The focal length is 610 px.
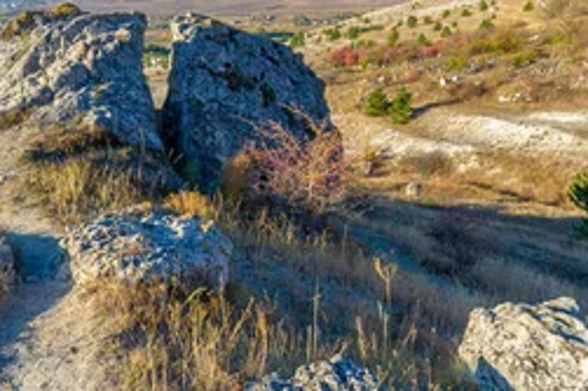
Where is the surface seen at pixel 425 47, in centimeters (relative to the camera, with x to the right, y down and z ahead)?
(1031, -1182, 4883)

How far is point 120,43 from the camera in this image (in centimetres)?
1376

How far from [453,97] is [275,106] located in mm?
25160

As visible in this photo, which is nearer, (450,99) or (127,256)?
(127,256)

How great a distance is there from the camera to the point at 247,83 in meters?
15.6

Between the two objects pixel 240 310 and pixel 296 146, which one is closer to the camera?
pixel 240 310

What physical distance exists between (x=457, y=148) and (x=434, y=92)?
31.7 ft

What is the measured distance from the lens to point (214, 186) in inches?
514

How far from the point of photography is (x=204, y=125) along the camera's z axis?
566 inches

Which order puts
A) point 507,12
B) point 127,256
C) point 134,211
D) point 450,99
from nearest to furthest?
point 127,256, point 134,211, point 450,99, point 507,12

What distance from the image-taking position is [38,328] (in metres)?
5.89

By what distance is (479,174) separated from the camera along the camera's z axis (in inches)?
1131

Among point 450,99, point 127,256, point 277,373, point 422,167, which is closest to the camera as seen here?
point 277,373

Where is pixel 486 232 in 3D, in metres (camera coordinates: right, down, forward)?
(5.71, 1.08, 18.79)

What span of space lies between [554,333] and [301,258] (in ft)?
13.3

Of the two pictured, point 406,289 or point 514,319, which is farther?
point 406,289

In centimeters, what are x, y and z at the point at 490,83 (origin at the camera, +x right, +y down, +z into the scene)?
(1210, -705, 3841)

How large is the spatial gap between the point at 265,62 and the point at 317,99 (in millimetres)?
2042

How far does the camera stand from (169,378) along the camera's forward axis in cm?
496

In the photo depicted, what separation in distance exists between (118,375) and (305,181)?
253 inches

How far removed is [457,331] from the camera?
826 cm

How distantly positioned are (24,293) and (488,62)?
1576 inches

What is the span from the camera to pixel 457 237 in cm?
1700
